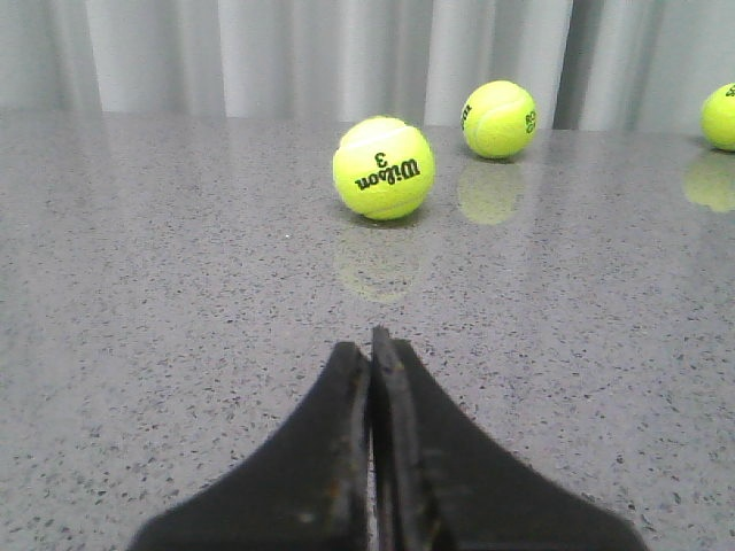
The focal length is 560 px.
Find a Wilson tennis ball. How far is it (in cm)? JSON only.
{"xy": [385, 169], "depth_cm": 34.6}
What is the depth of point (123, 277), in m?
0.30
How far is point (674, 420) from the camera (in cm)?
21.5
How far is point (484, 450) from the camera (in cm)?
7.7
